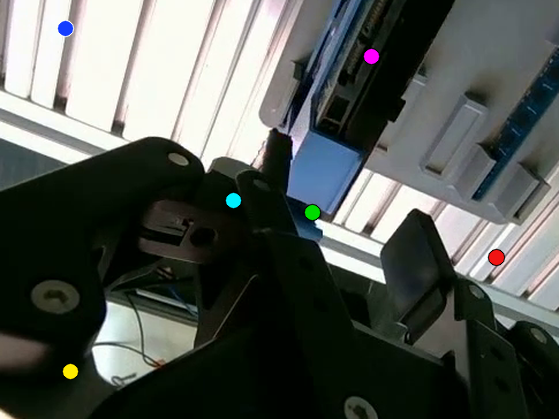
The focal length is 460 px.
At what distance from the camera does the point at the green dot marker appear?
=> Roughly 0.170 m from the viewpoint.
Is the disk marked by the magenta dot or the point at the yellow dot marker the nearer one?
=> The point at the yellow dot marker is closest.
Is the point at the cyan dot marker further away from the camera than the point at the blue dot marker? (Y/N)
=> N.
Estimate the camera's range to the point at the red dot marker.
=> Estimated at 0.361 m.
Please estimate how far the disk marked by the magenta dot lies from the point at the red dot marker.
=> About 0.276 m, straight-line.
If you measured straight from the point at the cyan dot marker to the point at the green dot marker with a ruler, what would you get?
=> Close to 0.065 m.
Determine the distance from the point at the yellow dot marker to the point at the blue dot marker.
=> It's about 0.288 m.
